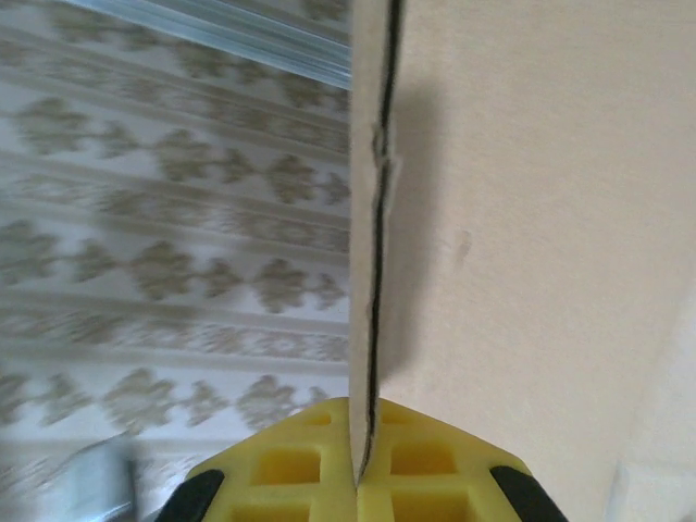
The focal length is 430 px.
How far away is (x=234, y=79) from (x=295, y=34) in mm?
102

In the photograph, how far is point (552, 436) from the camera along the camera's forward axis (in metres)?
0.125

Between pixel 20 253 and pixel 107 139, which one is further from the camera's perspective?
pixel 107 139

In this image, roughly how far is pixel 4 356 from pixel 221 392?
0.684 ft

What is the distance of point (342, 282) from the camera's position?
55.6 centimetres

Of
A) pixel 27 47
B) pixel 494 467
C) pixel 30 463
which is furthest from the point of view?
pixel 27 47

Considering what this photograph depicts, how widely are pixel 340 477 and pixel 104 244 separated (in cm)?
47.9

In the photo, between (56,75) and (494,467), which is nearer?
(494,467)

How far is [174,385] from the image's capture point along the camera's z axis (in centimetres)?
45.8

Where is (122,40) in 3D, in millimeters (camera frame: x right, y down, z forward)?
(-275, -264, 503)

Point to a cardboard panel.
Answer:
(522, 218)

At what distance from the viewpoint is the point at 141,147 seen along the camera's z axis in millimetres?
491

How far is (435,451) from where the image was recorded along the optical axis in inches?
2.82

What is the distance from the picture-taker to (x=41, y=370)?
1.362ft

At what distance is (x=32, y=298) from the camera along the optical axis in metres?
0.423

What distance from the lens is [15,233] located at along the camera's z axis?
1.402ft

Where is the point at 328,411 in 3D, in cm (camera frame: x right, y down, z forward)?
(-0.4, 3.0, 8.5)

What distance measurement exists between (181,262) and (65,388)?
168 millimetres
